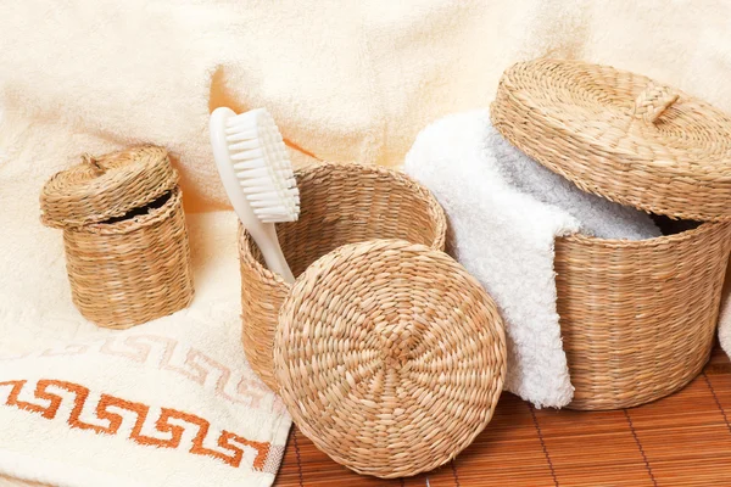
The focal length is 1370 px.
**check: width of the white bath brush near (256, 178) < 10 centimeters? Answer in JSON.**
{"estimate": true}

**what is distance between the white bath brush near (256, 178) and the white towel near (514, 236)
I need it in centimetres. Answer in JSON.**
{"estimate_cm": 19.5}

